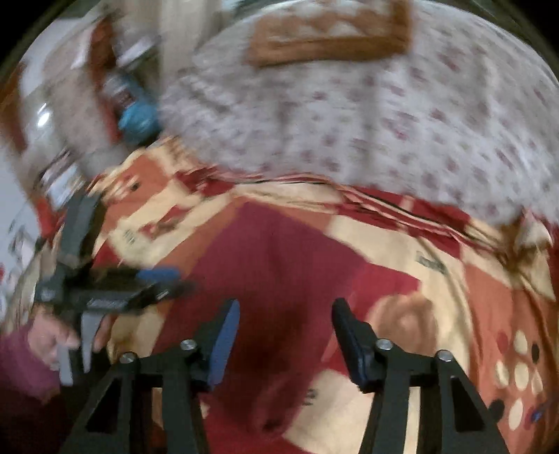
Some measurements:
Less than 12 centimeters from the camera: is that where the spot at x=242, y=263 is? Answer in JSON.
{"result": false}
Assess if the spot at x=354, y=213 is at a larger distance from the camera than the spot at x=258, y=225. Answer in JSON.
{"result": true}
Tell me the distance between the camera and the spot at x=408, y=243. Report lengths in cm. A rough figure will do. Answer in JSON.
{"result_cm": 31}
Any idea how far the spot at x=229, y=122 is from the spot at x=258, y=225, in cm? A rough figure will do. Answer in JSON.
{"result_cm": 43}
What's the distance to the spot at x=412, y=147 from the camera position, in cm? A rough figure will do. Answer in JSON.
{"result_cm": 32}
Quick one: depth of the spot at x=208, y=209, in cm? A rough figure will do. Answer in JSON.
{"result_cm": 47}
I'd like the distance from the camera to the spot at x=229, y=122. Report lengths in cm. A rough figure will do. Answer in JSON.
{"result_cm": 53}
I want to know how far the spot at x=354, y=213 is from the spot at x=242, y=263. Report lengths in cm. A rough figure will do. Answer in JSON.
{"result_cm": 24}
